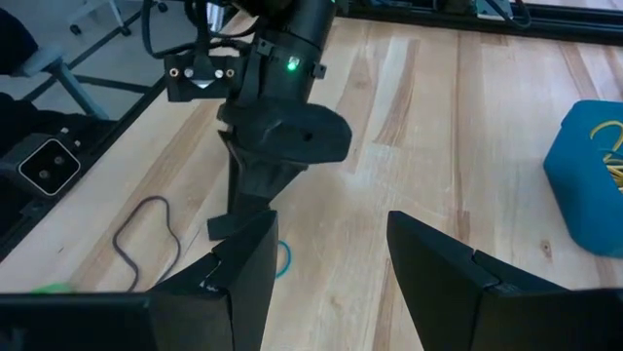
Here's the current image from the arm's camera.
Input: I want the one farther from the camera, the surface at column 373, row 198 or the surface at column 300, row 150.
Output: the surface at column 373, row 198
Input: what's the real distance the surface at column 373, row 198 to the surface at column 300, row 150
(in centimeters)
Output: approx. 13.9 cm
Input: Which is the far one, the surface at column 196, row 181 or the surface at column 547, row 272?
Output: the surface at column 196, row 181
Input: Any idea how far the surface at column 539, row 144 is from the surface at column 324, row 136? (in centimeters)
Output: approx. 28.2 cm
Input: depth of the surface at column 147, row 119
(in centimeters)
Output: approx. 38.6 cm
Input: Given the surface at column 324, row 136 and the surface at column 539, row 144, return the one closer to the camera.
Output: the surface at column 324, row 136
